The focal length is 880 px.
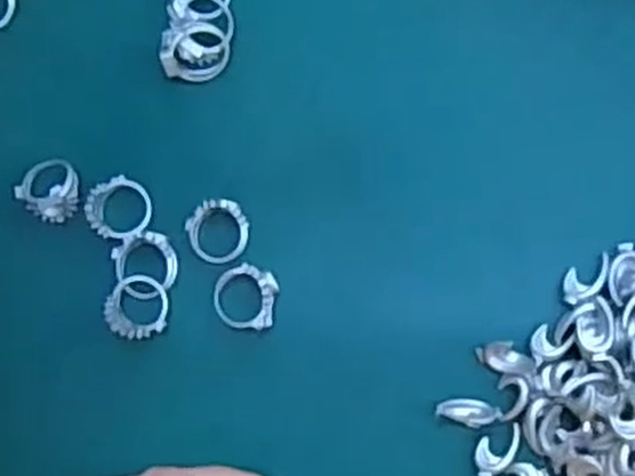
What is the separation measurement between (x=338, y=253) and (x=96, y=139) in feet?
0.316

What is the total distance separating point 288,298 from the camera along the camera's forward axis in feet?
1.010

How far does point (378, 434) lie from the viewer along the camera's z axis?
0.972ft

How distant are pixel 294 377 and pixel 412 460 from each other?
0.049 meters

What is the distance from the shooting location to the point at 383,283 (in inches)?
12.06

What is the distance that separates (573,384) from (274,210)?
117mm

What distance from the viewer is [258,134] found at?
31.7cm

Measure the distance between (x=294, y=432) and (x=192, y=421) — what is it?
0.120ft

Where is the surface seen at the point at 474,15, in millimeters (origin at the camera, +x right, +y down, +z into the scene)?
(55, -77, 315)

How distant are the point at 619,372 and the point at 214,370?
13.5cm

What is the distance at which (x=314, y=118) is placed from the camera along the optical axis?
31.7 centimetres

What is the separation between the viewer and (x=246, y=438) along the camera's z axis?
0.993ft

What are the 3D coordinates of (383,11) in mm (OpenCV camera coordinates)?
(23, -80, 321)

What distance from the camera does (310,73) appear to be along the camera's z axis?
31.9 centimetres

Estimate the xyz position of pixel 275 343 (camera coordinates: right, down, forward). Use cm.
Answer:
(-1.5, 3.7, 30.5)

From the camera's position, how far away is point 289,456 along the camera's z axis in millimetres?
299

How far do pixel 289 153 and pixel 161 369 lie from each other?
0.291 ft

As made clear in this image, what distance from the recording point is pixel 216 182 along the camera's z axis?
31.4cm
